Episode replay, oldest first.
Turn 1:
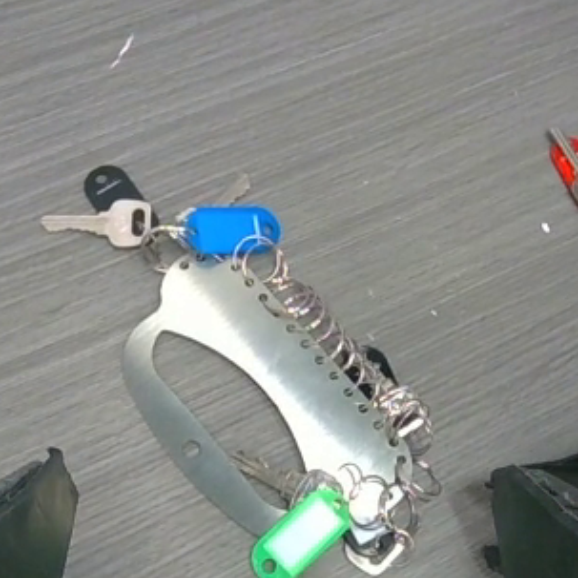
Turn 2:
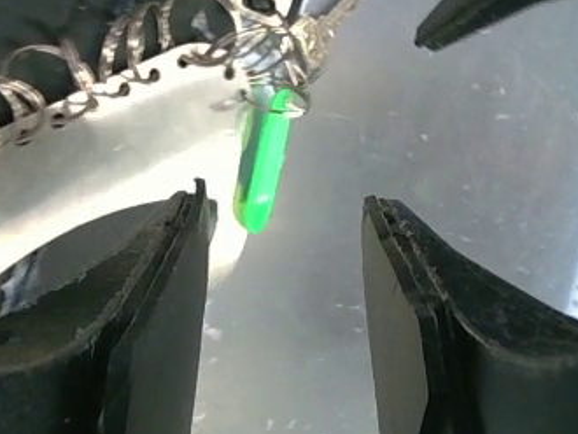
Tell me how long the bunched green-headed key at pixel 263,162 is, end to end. 4.5 cm
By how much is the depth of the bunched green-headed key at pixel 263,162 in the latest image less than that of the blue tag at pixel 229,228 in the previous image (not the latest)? 12.7 cm
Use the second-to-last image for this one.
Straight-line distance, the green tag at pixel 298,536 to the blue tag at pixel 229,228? 14.6 cm
